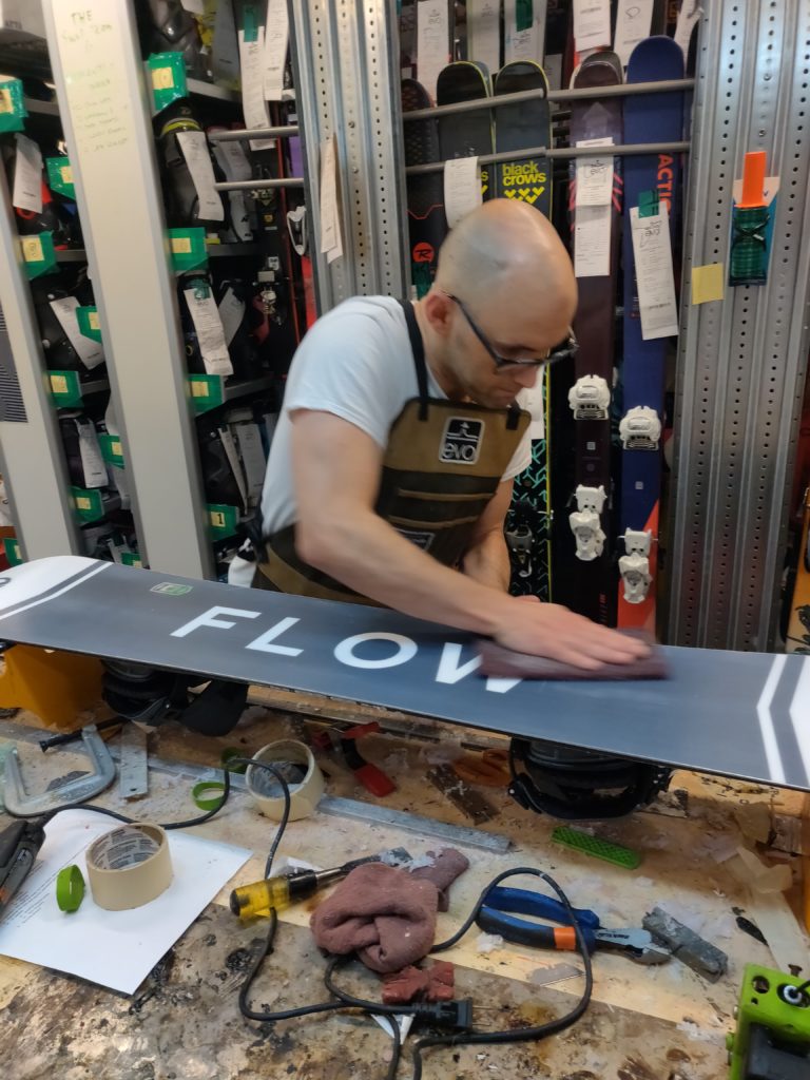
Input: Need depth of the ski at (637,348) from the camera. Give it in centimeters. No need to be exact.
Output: about 217 cm
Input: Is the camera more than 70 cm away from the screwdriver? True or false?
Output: true
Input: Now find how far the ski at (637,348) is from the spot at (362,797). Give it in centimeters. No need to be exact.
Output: about 133 cm
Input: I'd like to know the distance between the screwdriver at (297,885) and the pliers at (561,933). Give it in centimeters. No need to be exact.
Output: about 28 cm
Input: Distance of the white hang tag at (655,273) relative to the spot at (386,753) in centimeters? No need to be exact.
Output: about 127 cm
